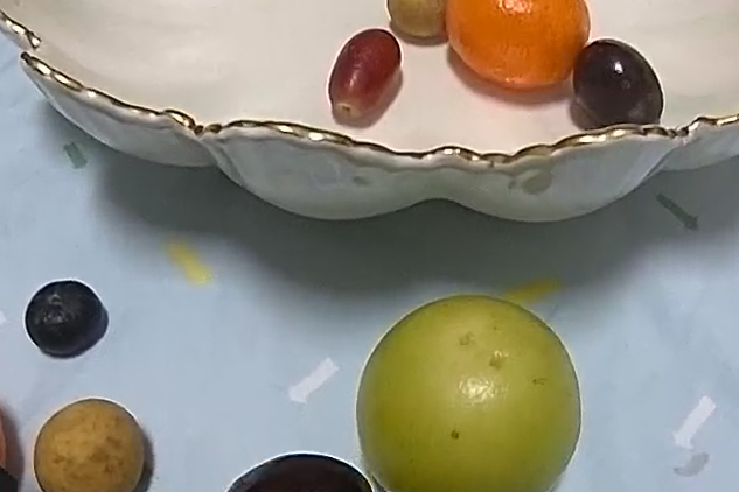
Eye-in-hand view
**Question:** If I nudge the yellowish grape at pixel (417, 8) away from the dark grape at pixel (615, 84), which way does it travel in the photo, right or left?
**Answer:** left

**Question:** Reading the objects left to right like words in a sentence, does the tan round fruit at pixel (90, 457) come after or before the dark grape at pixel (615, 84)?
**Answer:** before

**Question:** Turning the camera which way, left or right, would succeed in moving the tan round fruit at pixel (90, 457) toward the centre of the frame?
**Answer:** left

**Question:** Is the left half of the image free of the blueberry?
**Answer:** no

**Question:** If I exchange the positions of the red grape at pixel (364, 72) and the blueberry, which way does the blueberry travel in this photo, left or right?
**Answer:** right

